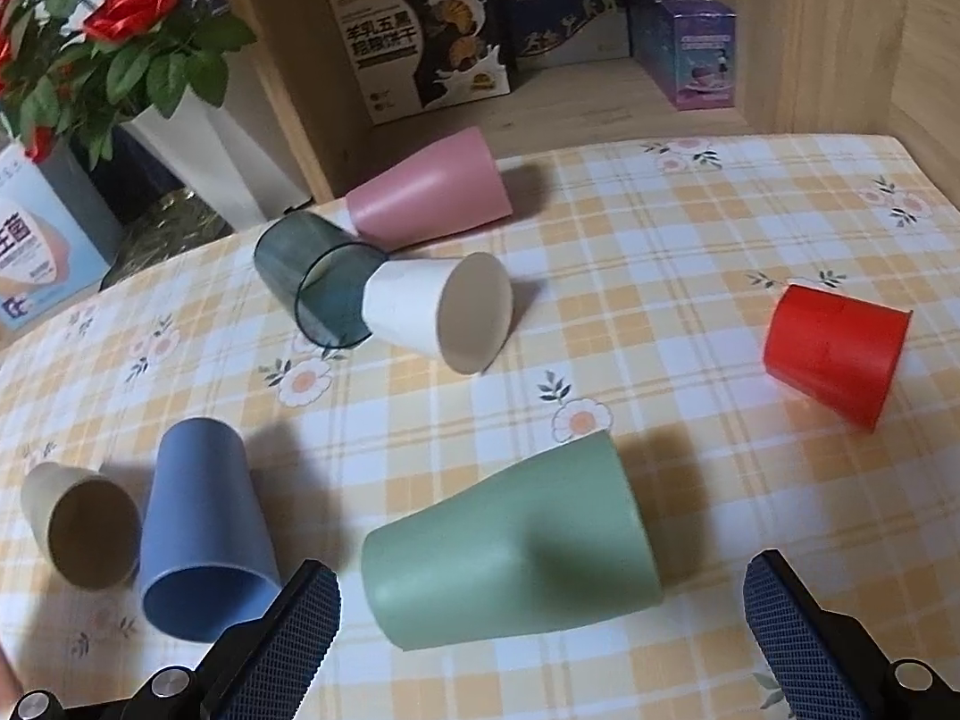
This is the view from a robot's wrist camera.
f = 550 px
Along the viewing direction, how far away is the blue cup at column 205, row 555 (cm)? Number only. 19.3
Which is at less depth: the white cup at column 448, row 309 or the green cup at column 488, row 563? green cup
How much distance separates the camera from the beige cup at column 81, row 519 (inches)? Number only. 10.2
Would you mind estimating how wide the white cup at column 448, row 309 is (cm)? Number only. 5.1
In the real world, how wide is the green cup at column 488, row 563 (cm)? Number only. 6.0
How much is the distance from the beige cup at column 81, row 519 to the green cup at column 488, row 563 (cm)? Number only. 28.7
